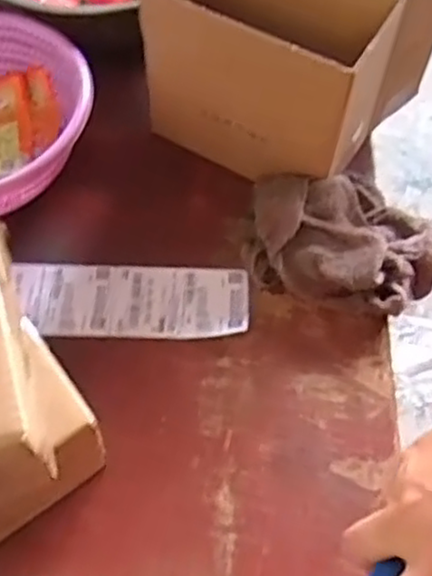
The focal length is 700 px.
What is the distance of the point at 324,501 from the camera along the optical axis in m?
0.583

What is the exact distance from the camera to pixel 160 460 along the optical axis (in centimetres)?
58.9

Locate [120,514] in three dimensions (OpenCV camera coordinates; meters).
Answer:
(-0.078, 0.183, 0.566)

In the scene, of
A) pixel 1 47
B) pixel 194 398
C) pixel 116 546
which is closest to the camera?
pixel 116 546

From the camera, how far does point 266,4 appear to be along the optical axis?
2.249 ft

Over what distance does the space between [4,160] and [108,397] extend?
0.925ft

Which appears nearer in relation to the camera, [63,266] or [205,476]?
[205,476]

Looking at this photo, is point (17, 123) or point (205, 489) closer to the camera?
point (205, 489)

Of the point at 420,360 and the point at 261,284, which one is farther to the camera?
the point at 420,360

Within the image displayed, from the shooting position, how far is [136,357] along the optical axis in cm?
64.0

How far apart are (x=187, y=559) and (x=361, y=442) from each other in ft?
0.578

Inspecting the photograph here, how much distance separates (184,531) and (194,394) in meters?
0.116

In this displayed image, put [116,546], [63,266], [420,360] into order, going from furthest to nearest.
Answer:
[420,360] → [63,266] → [116,546]

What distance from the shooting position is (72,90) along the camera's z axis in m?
0.714

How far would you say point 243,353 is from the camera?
64.4 centimetres

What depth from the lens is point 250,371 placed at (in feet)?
2.089

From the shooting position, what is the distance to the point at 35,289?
67.8 centimetres

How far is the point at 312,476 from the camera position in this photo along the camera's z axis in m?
0.593

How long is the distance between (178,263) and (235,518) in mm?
254

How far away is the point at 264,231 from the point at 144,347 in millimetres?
159

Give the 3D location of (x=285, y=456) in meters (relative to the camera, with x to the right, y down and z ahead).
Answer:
(0.058, 0.141, 0.597)

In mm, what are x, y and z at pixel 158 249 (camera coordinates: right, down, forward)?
(-59, -39, 703)

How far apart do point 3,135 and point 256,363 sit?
0.370 m
